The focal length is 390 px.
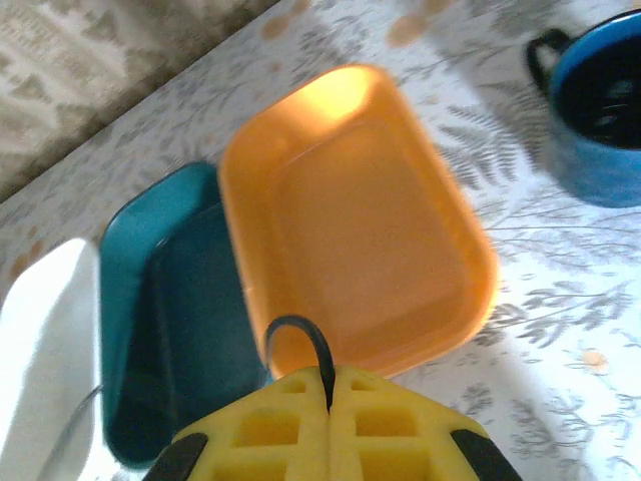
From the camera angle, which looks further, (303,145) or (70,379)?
(70,379)

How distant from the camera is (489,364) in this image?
264 millimetres

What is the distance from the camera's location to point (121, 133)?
561 mm

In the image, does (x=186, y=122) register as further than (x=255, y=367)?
Yes

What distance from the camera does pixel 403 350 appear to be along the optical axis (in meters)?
0.285

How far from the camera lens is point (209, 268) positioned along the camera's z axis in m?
0.398

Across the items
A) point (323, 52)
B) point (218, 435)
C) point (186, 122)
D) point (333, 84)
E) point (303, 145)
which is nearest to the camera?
point (218, 435)

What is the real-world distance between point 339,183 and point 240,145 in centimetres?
9.5

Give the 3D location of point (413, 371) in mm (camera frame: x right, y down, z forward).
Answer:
(65, 95, 284)

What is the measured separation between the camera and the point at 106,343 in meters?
0.342

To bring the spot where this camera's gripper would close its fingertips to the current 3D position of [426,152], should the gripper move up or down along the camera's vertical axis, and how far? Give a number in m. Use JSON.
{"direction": "up", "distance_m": 0.096}

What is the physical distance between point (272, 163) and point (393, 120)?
0.394 ft

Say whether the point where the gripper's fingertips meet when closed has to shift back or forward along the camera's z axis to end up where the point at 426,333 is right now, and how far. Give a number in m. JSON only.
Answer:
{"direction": "forward", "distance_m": 0.191}

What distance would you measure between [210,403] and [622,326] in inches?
12.49

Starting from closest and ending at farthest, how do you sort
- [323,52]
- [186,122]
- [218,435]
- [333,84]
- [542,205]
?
1. [218,435]
2. [542,205]
3. [333,84]
4. [323,52]
5. [186,122]

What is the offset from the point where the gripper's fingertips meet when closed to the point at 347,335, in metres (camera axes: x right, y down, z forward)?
(0.017, 0.039, 0.216)

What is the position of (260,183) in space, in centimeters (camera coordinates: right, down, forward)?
(-6.0, -5.4, 37.3)

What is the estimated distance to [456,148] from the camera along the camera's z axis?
1.069ft

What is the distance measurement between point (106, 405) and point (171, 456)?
1.037 ft

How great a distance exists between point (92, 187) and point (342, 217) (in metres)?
0.401

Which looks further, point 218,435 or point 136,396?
point 136,396

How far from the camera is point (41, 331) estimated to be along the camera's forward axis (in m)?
0.465

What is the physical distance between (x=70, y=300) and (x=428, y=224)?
1.447 feet

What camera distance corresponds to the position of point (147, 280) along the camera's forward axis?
41.5 cm

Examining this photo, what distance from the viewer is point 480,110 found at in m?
0.327

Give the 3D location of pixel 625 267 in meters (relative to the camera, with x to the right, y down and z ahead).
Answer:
(0.194, 0.017, 0.248)

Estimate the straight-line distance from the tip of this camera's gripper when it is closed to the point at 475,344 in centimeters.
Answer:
21.0
